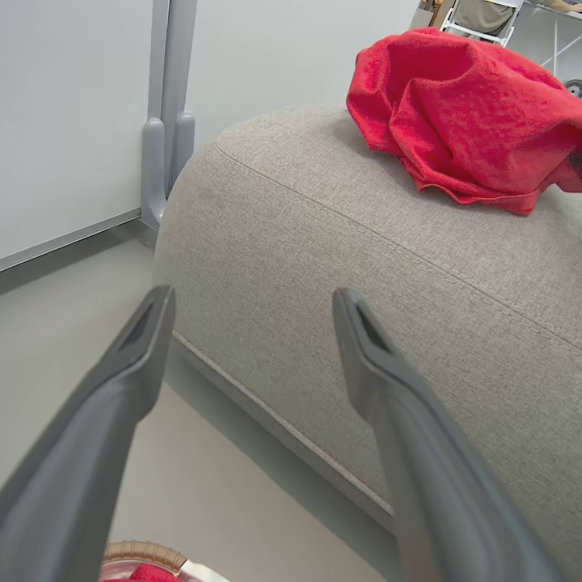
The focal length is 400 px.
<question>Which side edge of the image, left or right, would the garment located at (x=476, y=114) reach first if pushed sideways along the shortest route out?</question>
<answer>Right</answer>
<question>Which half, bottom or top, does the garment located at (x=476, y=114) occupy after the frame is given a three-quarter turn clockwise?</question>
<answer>Top</answer>
